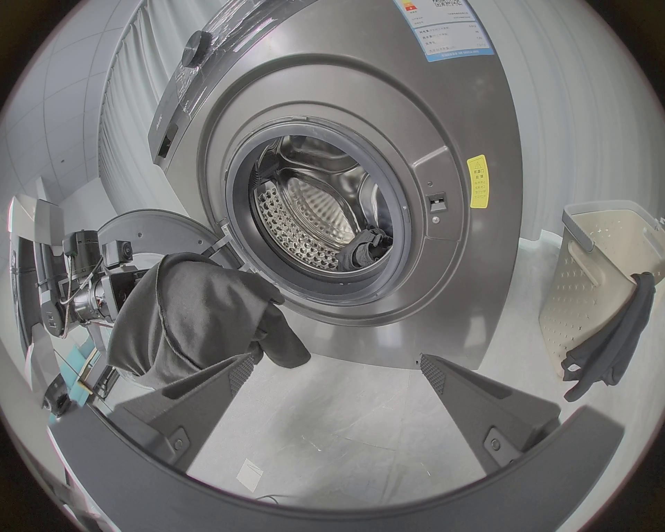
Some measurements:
What's the distance to pixel <343, 327> from the camera position? Answer: 0.413 m
Could you estimate how far pixel <478, 309> is from the camera? Answer: 0.239 m
what depth is pixel <464, 258> at Answer: 0.201 m
